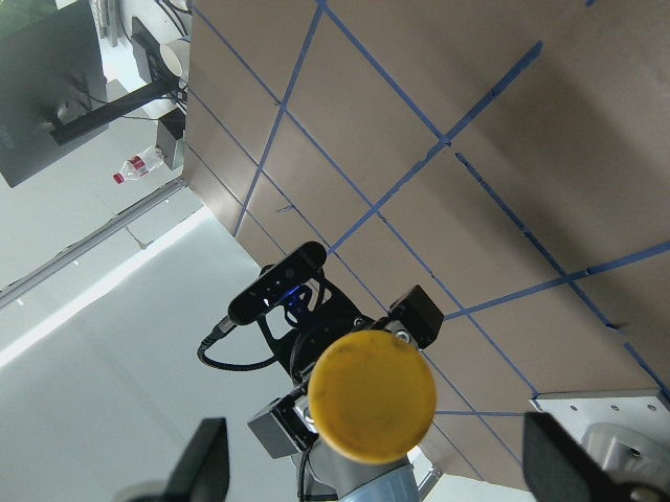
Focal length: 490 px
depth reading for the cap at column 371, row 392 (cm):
19.0
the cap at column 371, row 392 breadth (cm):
5.0
